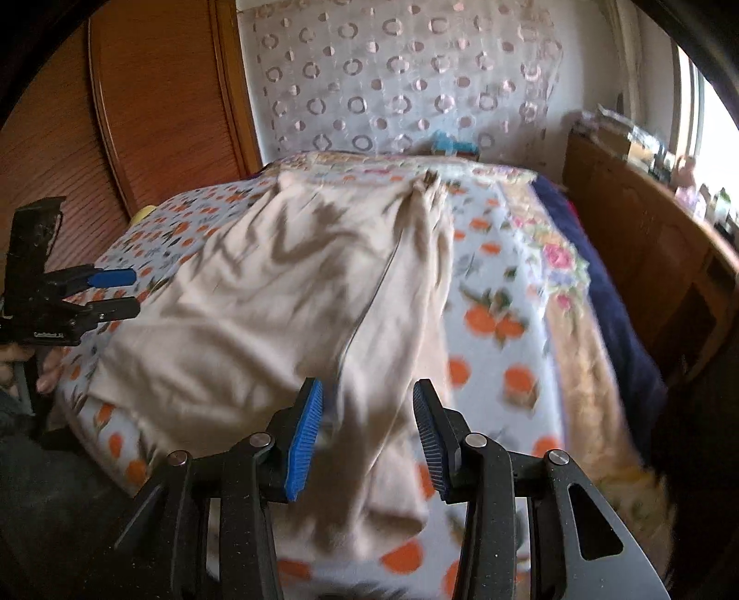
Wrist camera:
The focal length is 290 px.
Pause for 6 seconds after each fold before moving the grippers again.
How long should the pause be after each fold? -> The pause should be 6 seconds after each fold.
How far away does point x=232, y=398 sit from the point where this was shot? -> about 13.8 cm
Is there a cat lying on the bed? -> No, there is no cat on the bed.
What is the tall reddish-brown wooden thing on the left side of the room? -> It looks like a wooden wardrobe or cupboard.
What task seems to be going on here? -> Someone seems to be using hand-held grippers to fold or spread out a piece of cloth on a bed.
